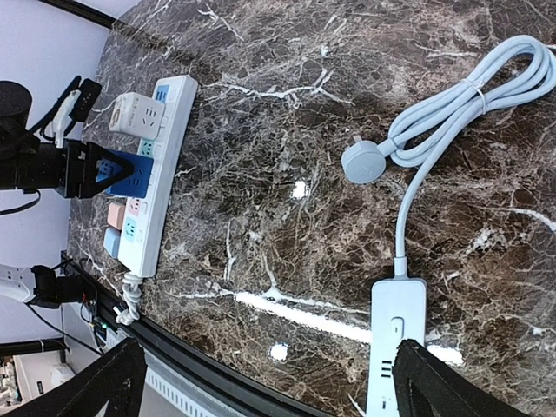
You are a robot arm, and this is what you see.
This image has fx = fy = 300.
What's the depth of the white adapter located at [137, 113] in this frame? 36.7 cm
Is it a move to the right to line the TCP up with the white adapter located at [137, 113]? no
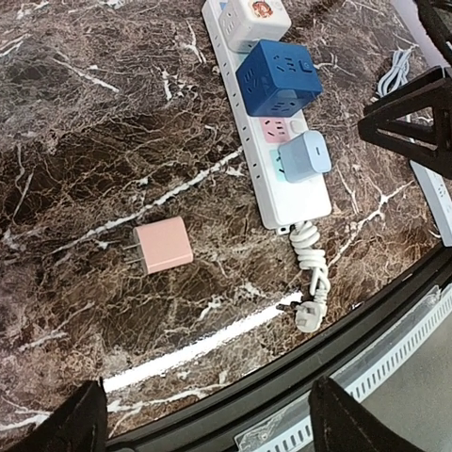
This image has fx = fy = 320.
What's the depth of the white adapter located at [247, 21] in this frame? 27.9 cm
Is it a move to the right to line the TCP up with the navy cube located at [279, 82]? yes
